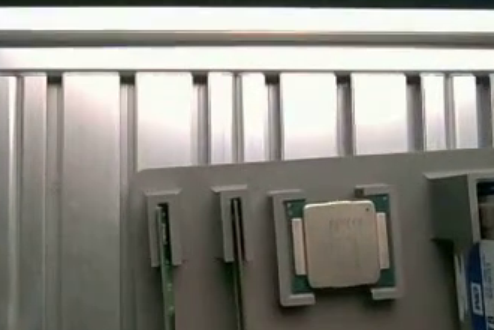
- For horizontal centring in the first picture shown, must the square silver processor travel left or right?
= left
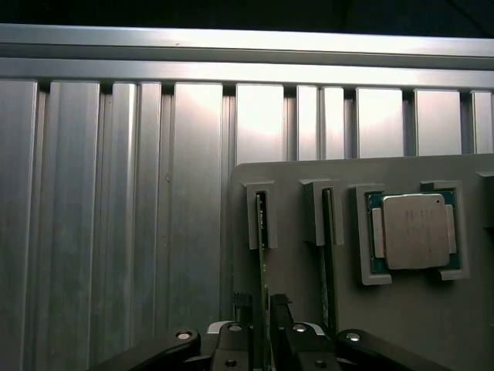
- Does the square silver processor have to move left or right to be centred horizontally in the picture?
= left
